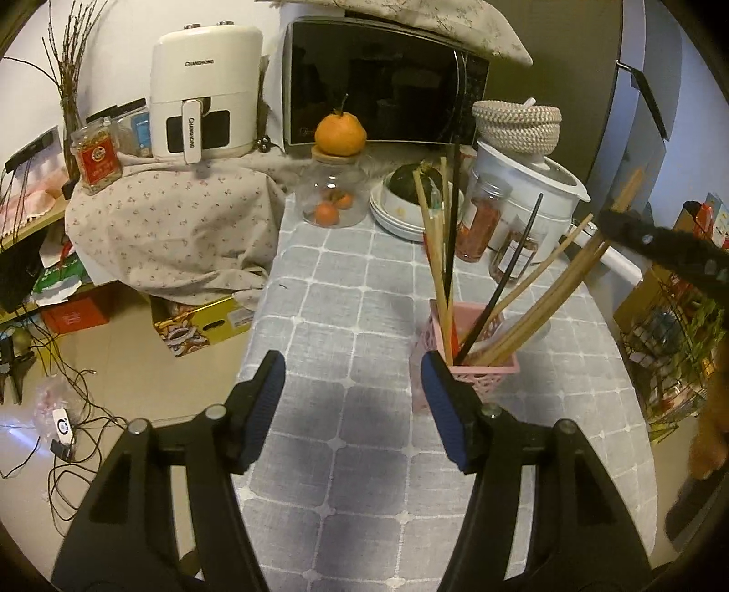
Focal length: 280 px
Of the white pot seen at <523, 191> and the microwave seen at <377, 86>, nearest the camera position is the white pot.
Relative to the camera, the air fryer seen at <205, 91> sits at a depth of 36 centimetres.
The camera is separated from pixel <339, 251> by 44 centimetres.
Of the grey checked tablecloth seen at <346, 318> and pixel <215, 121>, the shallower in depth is the grey checked tablecloth seen at <346, 318>.
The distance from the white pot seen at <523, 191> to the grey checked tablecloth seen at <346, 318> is 34 centimetres.
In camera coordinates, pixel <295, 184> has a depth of 53 centimetres.
